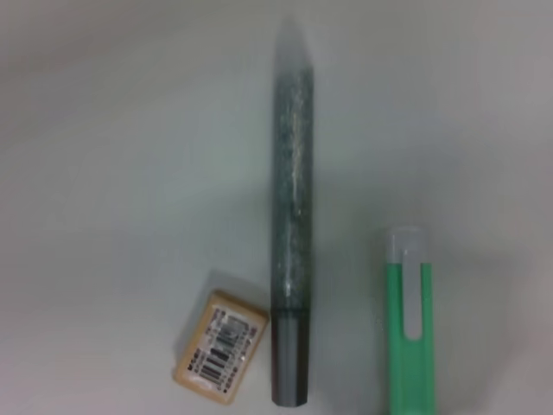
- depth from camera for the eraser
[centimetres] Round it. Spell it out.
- Seventeen centimetres
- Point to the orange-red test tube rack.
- No orange-red test tube rack visible
